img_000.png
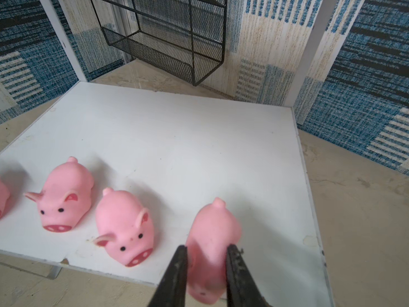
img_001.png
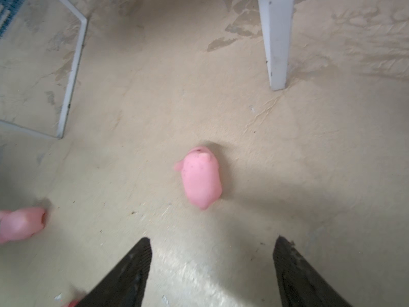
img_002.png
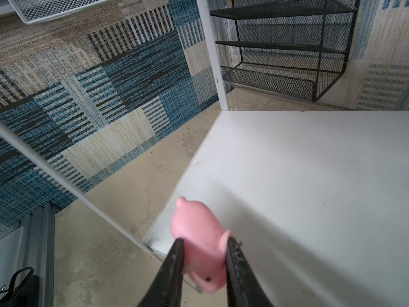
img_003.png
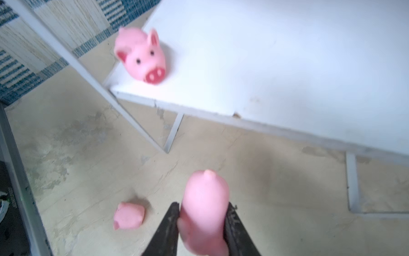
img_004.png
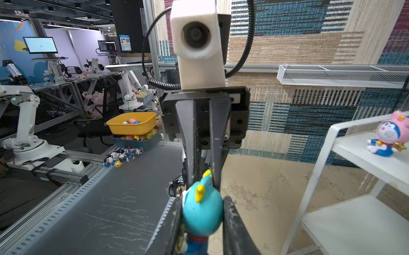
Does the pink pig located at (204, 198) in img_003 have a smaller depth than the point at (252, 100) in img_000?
yep
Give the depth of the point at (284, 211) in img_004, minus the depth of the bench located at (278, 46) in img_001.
367 mm
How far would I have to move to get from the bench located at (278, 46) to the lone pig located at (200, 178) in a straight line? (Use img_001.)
about 97 mm
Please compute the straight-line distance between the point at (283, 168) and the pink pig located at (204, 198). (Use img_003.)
about 205 mm
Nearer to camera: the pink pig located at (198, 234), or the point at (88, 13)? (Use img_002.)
the pink pig located at (198, 234)
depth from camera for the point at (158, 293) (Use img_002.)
about 61 mm
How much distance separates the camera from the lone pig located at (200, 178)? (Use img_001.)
about 130 mm
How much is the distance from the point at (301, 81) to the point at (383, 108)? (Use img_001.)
about 59 mm
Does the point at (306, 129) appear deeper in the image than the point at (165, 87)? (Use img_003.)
nope
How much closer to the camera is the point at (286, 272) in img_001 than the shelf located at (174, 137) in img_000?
118 mm
